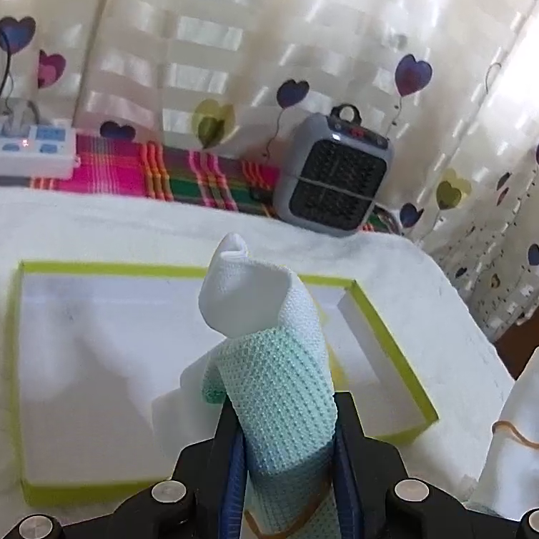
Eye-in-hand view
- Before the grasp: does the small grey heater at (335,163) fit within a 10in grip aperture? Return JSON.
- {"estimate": true}
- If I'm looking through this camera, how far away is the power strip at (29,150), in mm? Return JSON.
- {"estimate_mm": 370}
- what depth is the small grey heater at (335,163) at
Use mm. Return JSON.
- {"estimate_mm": 459}
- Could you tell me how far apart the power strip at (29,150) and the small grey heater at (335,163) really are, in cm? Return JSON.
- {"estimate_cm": 32.2}
